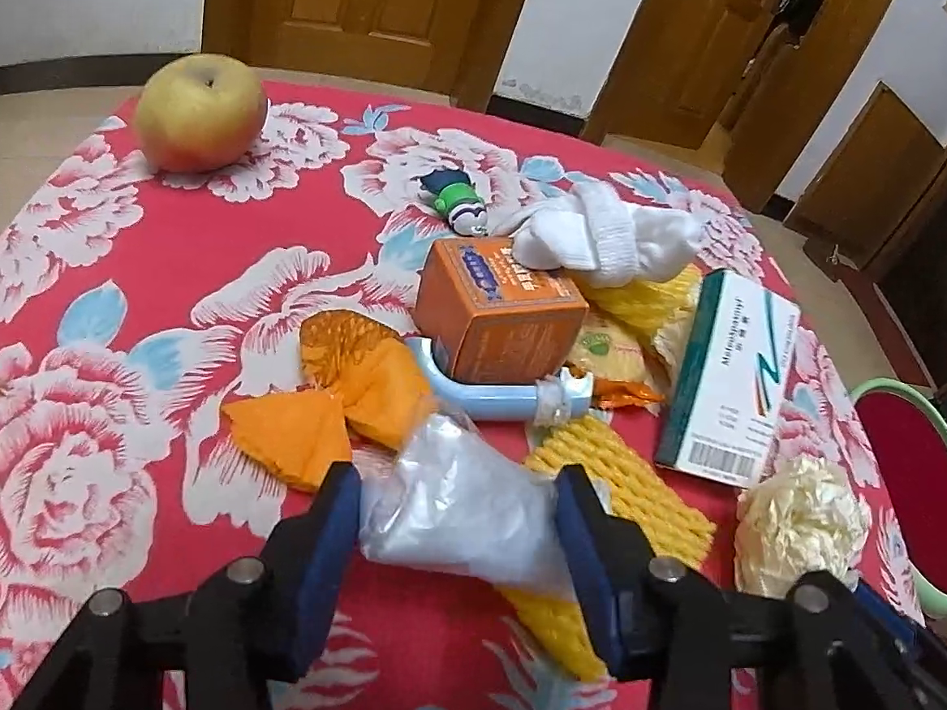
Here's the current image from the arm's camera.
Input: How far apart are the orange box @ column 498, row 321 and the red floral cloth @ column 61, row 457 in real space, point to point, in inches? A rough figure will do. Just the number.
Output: 7
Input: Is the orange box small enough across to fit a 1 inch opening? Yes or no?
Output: no
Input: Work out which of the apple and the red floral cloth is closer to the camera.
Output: red floral cloth
